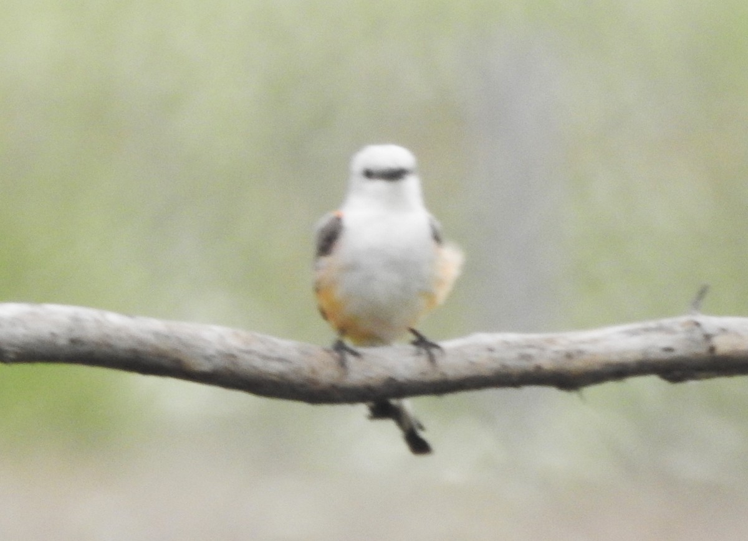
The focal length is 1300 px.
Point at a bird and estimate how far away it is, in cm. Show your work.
Pixel: (384, 268)
Edge pixels: (377, 144), (415, 454)
Apparent span = sqrt((415 - 377)^2 + (454 - 144)^2) = 312 px
Physical span ≈ 15.0 cm
Distance from the camera = focal length * physical span / apparent span = 1300 * 15.0 / 312 = 62.5 cm
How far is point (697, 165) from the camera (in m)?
0.807
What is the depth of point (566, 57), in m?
0.796
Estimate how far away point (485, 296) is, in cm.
75.9
